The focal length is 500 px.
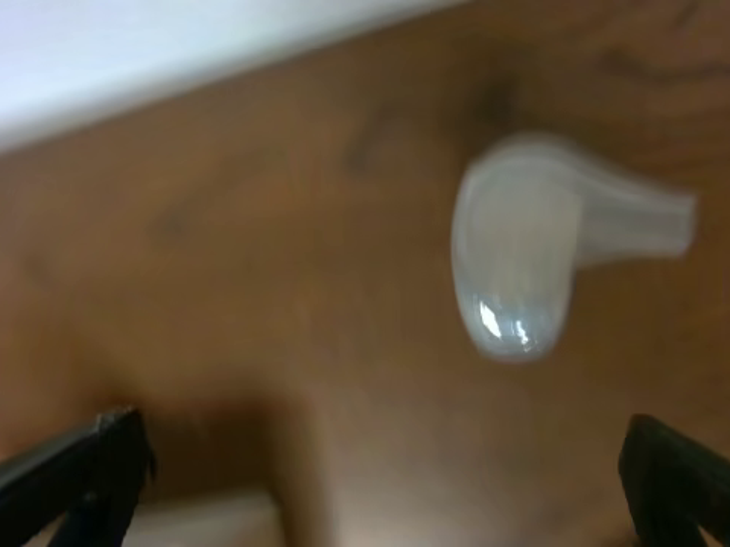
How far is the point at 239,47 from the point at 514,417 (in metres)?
0.295

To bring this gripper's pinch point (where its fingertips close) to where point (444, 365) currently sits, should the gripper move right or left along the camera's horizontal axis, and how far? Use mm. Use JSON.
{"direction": "right", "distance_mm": 45}

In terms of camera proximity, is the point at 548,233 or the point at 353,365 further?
the point at 353,365

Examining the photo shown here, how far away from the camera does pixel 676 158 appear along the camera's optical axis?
27.6 cm

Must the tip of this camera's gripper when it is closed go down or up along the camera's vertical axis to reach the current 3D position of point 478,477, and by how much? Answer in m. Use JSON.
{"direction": "down", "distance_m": 0.080}

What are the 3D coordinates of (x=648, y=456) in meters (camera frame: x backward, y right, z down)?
(-0.083, 0.049, 0.032)

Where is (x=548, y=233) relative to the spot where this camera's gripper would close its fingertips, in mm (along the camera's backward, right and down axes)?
(-33, 46, -45)

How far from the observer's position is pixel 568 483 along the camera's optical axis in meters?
0.266

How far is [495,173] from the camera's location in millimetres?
130

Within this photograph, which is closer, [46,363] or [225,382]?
[225,382]

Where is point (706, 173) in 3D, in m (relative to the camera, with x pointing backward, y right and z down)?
(-0.272, 0.194, -0.057)

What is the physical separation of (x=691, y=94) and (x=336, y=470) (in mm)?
302

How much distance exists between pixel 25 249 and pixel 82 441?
335mm

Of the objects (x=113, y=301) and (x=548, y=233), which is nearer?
(x=548, y=233)

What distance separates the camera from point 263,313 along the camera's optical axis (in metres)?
0.312

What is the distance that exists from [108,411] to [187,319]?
0.260 ft

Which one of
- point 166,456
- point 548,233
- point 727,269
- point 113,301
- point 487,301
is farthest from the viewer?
point 113,301

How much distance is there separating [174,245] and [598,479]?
0.293 meters

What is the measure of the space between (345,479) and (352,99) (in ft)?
0.773

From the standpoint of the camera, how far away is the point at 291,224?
31.7 cm

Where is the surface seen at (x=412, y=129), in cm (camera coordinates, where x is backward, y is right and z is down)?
(-30.9, 3.0, -9.0)

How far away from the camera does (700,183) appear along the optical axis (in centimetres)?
27.2

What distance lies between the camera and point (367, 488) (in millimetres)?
286

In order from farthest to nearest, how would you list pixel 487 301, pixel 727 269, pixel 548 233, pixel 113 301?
pixel 113 301
pixel 727 269
pixel 487 301
pixel 548 233

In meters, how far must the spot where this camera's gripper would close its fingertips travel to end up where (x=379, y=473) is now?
0.208

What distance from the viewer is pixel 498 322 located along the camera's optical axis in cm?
18.5

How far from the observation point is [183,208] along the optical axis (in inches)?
13.09
